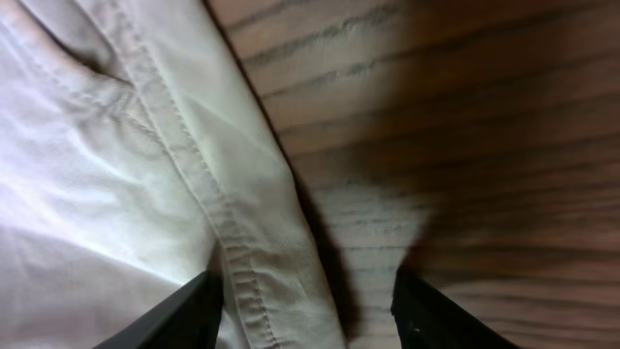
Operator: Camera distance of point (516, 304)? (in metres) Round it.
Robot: Looks like 0.09 m.
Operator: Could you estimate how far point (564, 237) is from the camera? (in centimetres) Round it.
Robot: I'd say 8 cm.
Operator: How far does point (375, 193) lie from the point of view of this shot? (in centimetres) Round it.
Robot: 8 cm, roughly.
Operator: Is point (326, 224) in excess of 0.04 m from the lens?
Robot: Yes
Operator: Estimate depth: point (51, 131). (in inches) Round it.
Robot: I'd estimate 4 in.
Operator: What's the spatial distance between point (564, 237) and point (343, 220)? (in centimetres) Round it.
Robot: Estimated: 6 cm.
